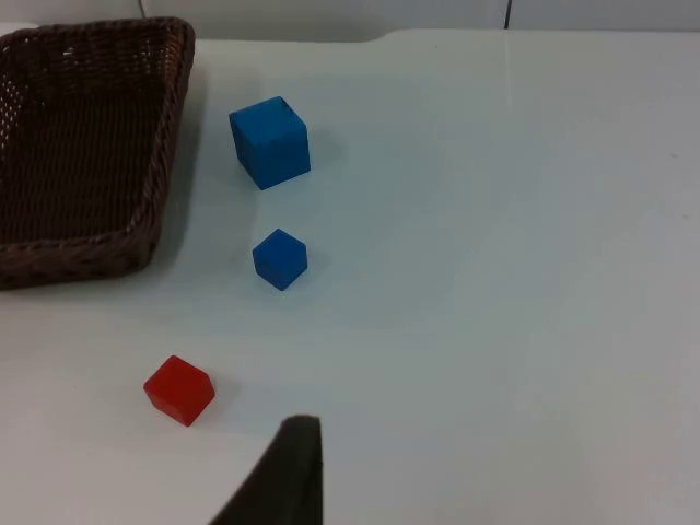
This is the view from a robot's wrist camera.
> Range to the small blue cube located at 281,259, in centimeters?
approximately 48.2 cm
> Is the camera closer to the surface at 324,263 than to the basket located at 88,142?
yep
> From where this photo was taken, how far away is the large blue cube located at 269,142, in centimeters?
approximately 53.5 cm
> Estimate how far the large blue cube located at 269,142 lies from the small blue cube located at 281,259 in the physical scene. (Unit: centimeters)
approximately 11.0 cm
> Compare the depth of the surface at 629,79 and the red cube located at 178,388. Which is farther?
the surface at 629,79
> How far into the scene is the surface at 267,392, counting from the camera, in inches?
approximately 17.4 in
